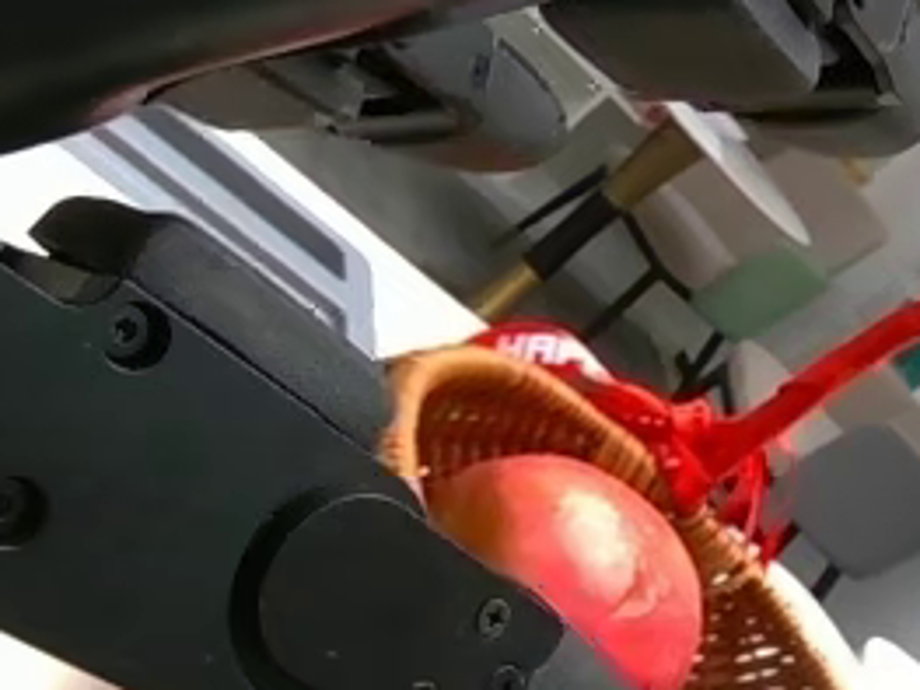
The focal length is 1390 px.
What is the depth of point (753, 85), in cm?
14.9
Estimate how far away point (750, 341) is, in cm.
343.4
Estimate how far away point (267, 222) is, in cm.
51.8
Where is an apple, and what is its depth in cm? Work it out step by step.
Pixel: (554, 520)
Edges: (483, 462), (695, 645)
Size in the image = √((695 - 483)² + (645 - 462)²) = 280 px
True size ≈ 6.1 cm
Distance from the camera = focal length × true size / size in the image = 1390 × 6.1 / 280 = 30.3 cm
